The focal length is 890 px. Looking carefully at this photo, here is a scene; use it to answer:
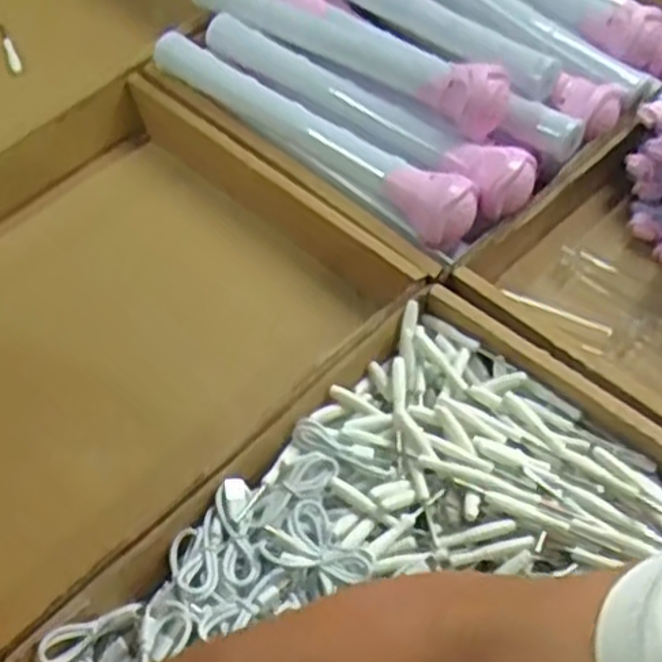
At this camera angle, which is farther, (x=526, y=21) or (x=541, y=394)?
(x=526, y=21)

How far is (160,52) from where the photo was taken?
2.447 ft

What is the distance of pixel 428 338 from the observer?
0.61 metres

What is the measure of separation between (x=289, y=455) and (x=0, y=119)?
0.47 m

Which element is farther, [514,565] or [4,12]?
[4,12]

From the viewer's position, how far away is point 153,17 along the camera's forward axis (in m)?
0.89

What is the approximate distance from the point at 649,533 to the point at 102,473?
13.89 inches

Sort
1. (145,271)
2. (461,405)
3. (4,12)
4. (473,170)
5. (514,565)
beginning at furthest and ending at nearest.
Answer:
(4,12) > (145,271) > (473,170) > (461,405) > (514,565)

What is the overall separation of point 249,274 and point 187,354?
90 millimetres

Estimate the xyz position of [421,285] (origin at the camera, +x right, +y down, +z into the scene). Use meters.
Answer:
(0.063, -0.032, 0.623)

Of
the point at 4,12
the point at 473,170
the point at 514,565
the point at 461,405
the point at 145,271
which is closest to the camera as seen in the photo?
the point at 514,565

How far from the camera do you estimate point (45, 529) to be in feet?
1.93

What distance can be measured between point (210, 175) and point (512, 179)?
0.26 m

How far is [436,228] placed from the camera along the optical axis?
0.63 meters

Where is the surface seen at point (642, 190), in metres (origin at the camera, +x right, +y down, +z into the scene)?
(0.241, -0.109, 0.692)

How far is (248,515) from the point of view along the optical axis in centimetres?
54.9

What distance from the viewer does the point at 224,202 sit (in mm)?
757

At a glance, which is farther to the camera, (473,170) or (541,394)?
(473,170)

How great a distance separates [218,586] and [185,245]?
0.32 m

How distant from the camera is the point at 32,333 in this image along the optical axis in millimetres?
694

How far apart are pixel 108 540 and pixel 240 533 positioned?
0.09 metres

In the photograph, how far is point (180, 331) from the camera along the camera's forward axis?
2.283ft

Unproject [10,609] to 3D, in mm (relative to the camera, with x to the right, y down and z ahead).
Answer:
(-202, 175, 557)
